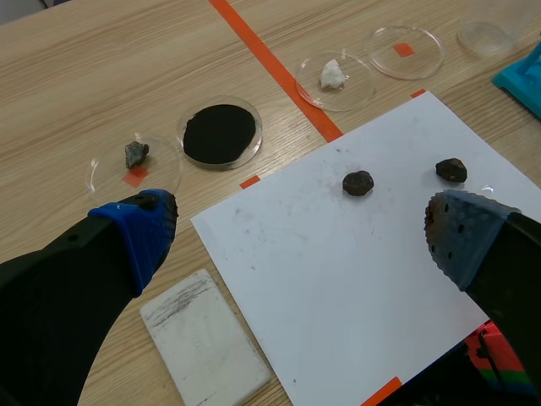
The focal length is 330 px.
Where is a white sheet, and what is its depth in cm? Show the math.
Position in the image: (338, 280)
Opposite edges: (331, 143), (446, 352)
Size in the image = sqrt((446 - 331)^2 + (352 - 143)^2) = 239 px
Real size ≈ 21.7 cm
Depth = focal length * real size / size in the image = 330 * 21.7 / 239 = 30.0 cm
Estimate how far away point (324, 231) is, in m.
0.308
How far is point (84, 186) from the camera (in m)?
0.334
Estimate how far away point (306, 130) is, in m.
0.359
